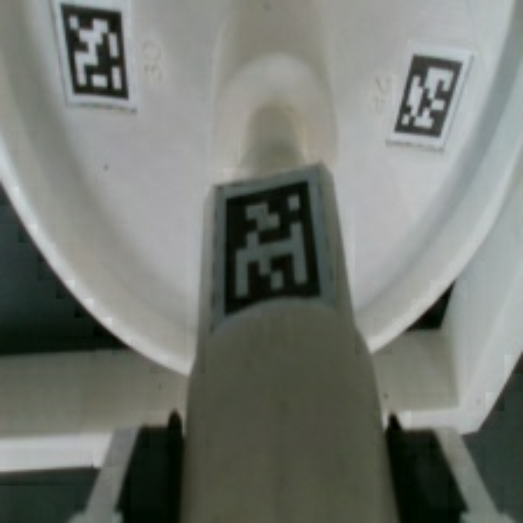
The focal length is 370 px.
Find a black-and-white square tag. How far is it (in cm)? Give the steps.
Location: (94, 36)
Edges: (62, 57), (130, 51)
Size in the image = sqrt((130 - 62)^2 + (57 - 51)^2) = 68 px
Physical size ≈ 2.4 cm
Depth = focal length * physical size / size in the image = 370 * 2.4 / 68 = 13.1 cm
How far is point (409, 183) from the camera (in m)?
0.164
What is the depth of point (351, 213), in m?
0.170
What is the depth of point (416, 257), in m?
0.181
